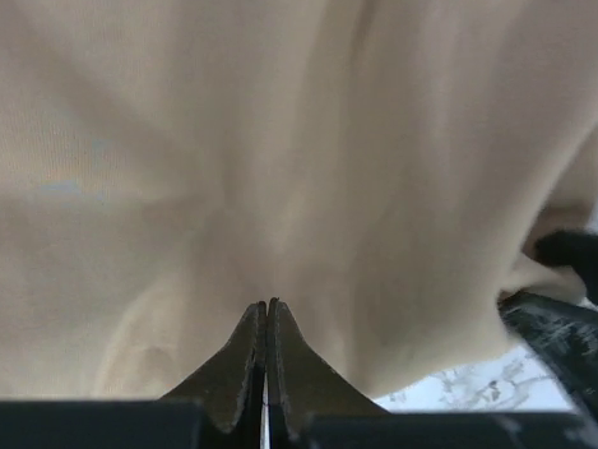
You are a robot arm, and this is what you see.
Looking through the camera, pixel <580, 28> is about 12.5 cm away.
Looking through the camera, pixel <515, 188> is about 13.6 cm away.
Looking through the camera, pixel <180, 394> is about 8.2 cm away.
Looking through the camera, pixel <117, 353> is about 14.5 cm away.
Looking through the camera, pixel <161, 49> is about 11.4 cm away.
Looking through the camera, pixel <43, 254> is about 12.3 cm away.
